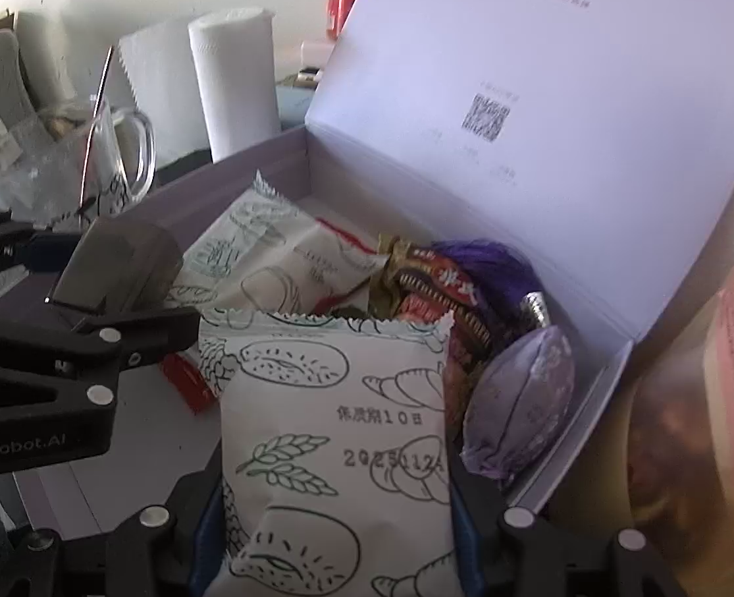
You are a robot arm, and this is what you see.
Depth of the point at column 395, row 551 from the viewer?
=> Around 6.9 cm
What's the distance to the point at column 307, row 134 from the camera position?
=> Around 23.9 cm
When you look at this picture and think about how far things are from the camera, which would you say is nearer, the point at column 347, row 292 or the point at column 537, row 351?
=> The point at column 537, row 351
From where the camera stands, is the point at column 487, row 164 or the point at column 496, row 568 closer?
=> The point at column 496, row 568
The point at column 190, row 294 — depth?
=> Around 15.2 cm
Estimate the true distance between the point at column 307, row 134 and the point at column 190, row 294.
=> Around 13.8 cm
